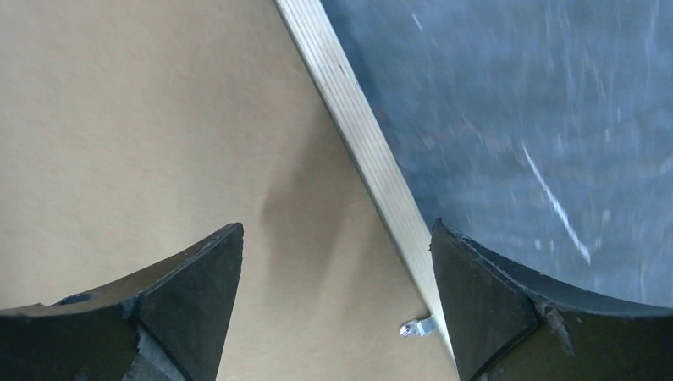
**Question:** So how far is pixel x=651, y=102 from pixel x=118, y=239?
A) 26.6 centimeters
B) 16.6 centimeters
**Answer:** A)

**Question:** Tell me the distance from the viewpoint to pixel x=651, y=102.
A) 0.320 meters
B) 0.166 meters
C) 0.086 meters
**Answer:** B)

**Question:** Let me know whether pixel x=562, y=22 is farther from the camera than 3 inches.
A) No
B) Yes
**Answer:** B)

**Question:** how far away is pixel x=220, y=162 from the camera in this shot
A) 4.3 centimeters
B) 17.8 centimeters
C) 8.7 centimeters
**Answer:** B)

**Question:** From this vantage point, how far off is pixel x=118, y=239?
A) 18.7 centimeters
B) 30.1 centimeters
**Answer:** A)

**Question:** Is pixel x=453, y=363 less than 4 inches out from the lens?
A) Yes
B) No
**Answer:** B)

